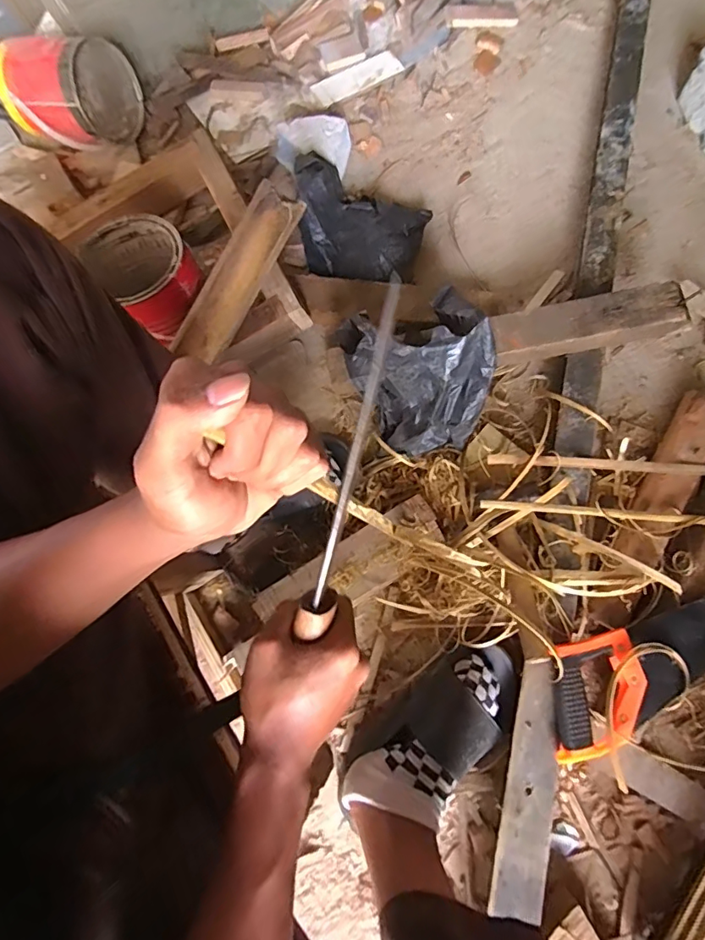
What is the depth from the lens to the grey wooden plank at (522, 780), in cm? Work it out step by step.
Opposite edges: (545, 659), (513, 920)
Real span across the view ~ 30.2 cm
Span in pixels = sqrt((545 - 513)**2 + (920 - 659)**2) = 263 px
Focal length ~ 490 px
Distance = focal length * real span / span in pixels = 490 * 30.2 / 263 = 56.3 cm
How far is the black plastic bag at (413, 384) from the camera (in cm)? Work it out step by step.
Opposite edges: (366, 316), (407, 458)
Real span across the view ~ 19.8 cm
Span in pixels = sqrt((407 - 366)**2 + (458 - 316)**2) = 148 px
Distance = focal length * real span / span in pixels = 490 * 19.8 / 148 = 65.6 cm
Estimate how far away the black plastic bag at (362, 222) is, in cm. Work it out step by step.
Opposite edges: (301, 217), (431, 217)
Real span across the view ~ 21.6 cm
Span in pixels = 431 - 301 = 130 px
Distance = focal length * real span / span in pixels = 490 * 21.6 / 130 = 81.4 cm
